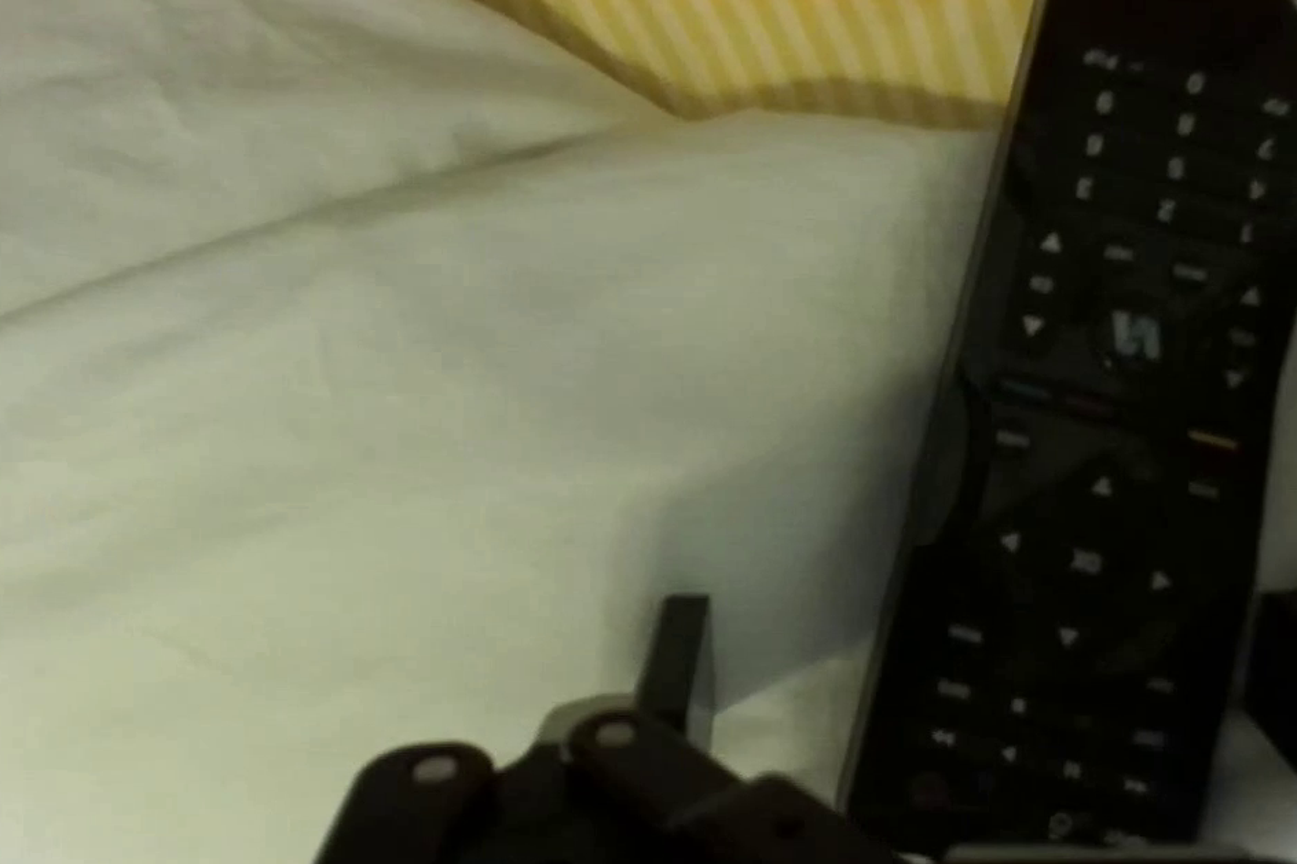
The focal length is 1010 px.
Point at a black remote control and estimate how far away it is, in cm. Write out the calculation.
Position in the image: (1072, 586)
Endpoints: (945, 382), (1267, 455)
Size in the image = sqrt((1267 - 945)^2 + (455 - 382)^2) = 330 px
Real size ≈ 5.1 cm
Depth = focal length * real size / size in the image = 1010 * 5.1 / 330 = 15.6 cm
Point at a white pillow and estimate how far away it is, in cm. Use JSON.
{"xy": [429, 352], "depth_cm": 15.4}
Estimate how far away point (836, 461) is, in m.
0.157
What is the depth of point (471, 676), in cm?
15.9
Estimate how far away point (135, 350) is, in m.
0.155
